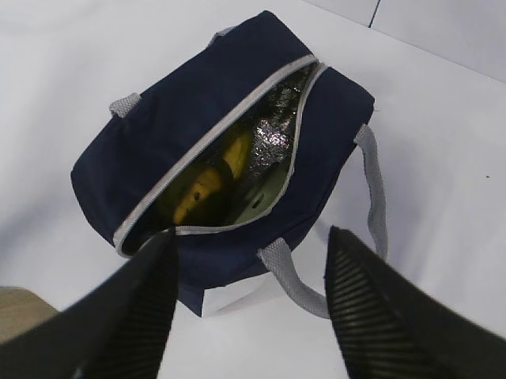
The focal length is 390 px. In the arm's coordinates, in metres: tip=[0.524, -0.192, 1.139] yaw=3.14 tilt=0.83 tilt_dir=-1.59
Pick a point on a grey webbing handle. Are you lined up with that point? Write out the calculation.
Grey webbing handle: at (277, 256)
Spot straight below the gripper: (241, 317)
Offset right in the image: about 0.021 m
Offset up in the image: about 0.025 m
Image right, in the arm's axes = (cos(yaw), sin(yaw)) = (cos(3.14), sin(3.14)) = (-1.000, 0.002)
Image up, in the arm's axes = (-sin(yaw), cos(yaw)) = (-0.002, -1.000)
Move = offset right * image right + offset up * image up = 0.021 * (-1.000, 0.002) + 0.025 * (-0.002, -1.000) = (-0.021, -0.025) m
Target = tip + move = (0.524, -0.192) + (-0.021, -0.025) = (0.503, -0.217) m
Length of the move = sqrt((-0.021)^2 + (-0.025)^2) = 0.033 m
Lined up (within 0.02 m)? 0.033 >= 0.02, so no
